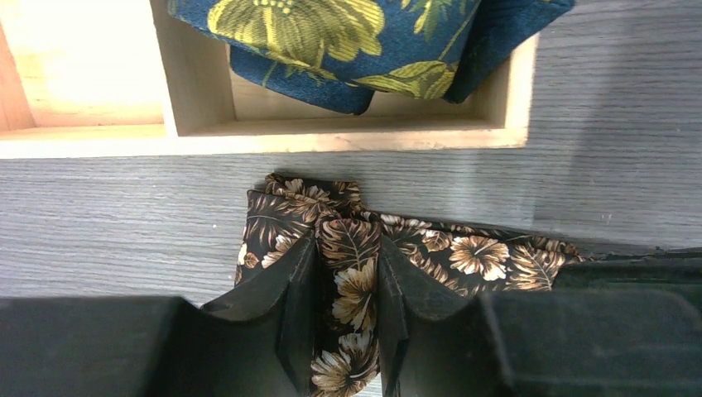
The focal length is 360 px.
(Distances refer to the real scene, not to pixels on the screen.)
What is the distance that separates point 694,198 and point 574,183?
1.88 inches

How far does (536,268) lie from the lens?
154 mm

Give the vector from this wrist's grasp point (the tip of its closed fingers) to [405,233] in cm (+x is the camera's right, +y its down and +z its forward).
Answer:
(2.8, -0.3, 1.6)

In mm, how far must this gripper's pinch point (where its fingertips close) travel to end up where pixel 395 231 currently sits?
29

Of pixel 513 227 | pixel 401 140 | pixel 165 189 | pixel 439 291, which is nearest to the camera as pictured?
pixel 439 291

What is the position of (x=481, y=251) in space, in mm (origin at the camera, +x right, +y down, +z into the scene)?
(58, 23, 159)

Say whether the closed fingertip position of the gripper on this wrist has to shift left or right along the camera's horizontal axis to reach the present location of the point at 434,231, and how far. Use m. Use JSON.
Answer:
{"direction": "right", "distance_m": 0.041}

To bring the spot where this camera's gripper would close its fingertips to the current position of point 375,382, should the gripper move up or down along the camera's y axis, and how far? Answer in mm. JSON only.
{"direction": "down", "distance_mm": 87}

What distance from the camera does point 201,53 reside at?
13.3cm

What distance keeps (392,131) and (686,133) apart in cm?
12.3

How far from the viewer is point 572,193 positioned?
15.4 cm

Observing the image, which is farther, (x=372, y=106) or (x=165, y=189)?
(x=165, y=189)

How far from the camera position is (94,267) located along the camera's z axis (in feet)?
0.685

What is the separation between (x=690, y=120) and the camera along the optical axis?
138 millimetres

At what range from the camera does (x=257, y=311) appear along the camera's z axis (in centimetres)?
7.2

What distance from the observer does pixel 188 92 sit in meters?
0.125

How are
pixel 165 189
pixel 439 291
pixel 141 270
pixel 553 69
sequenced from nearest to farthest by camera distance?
pixel 439 291 → pixel 553 69 → pixel 165 189 → pixel 141 270

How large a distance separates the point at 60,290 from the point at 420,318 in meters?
0.251

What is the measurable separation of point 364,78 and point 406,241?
3.72 inches

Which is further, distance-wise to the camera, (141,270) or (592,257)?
(141,270)

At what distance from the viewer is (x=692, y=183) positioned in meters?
0.146

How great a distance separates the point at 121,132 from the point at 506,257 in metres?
0.170

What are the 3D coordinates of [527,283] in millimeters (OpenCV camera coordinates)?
(78, 36, 157)

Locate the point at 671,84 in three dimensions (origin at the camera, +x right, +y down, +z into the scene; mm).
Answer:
(123, -44, 136)

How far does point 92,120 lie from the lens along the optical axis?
6.80 inches

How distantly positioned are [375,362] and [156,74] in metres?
0.123
